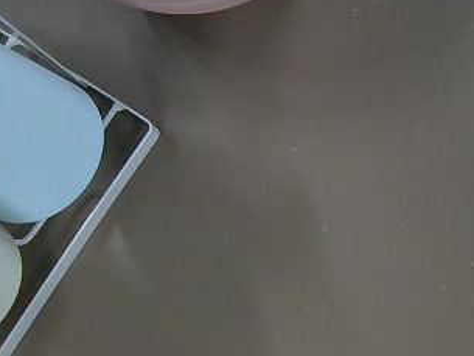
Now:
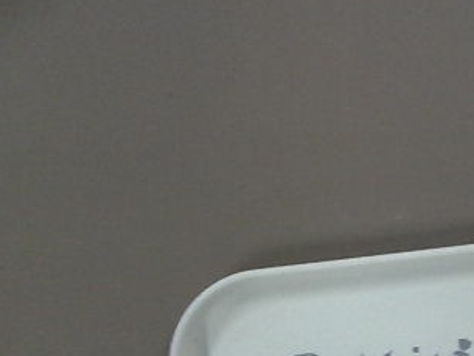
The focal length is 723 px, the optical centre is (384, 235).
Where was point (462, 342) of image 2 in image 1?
out of view
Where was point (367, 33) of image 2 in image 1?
out of view
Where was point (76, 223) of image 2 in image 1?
out of view
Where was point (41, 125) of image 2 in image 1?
out of view
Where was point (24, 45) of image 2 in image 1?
out of view
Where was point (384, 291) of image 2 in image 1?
out of view
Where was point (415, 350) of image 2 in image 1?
out of view
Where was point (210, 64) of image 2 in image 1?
out of view
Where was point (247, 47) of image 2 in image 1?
out of view
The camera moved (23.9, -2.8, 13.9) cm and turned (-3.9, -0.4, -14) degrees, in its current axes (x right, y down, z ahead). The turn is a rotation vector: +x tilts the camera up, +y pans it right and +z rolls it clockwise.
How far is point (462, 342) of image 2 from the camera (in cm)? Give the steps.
In image 1: out of view, so can't triangulate
Estimated depth ≈ 28.9 cm
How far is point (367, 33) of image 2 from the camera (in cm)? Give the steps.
In image 1: out of view, so can't triangulate
Estimated depth ≈ 29.9 cm
